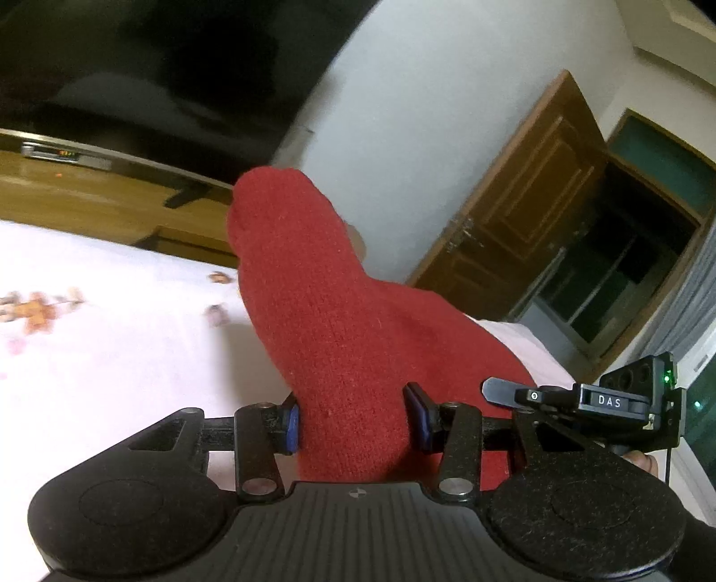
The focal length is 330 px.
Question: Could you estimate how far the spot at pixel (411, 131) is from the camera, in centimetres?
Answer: 110.0

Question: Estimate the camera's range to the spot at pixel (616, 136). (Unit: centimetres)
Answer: 147.5

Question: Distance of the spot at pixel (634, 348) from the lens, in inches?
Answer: 56.5

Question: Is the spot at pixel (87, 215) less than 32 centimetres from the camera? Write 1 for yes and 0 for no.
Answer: 0

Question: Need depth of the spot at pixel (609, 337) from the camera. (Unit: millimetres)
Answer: 2580

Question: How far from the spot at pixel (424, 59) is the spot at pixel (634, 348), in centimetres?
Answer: 179.2

